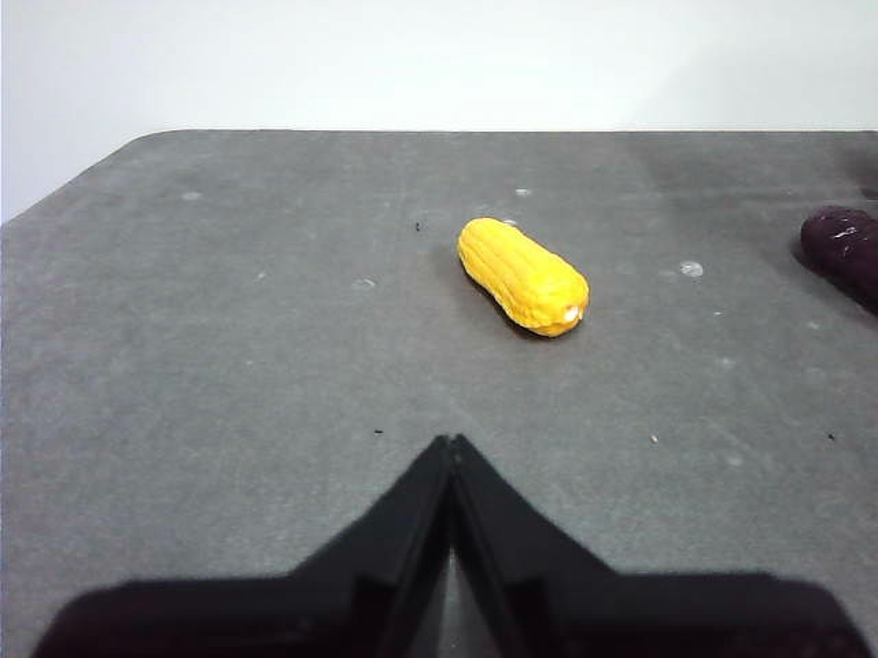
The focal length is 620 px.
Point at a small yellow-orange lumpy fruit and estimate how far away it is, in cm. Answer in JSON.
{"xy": [521, 276], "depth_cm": 36.8}
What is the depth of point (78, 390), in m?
0.336
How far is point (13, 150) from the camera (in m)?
0.756
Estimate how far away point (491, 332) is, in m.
0.380
